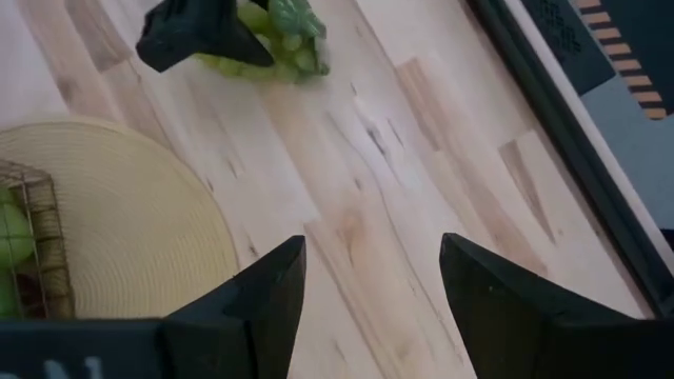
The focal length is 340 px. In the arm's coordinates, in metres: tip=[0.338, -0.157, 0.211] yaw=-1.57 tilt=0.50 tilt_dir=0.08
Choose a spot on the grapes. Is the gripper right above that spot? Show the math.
Grapes: pixel (276, 42)
Spot straight below the gripper: (360, 243)
Offset right in the picture ≈ -0.078 m
Offset up in the picture ≈ 0.186 m
Picture right, in the arm's axes = (cos(yaw), sin(yaw)) = (cos(-1.57), sin(-1.57)) = (0.001, -1.000)
Picture up, in the arm's axes = (-sin(yaw), cos(yaw)) = (1.000, 0.001)
Move = offset right × picture right + offset up × picture up = -0.078 × (0.001, -1.000) + 0.186 × (1.000, 0.001) = (0.186, 0.078) m
Goal = tip + move = (0.338, -0.157) + (0.186, 0.078) = (0.524, -0.079) m
Distance to move = √(0.186² + 0.078²) = 0.202 m
Lined up (within 0.02 m)? 0.202 ≥ 0.02, so no
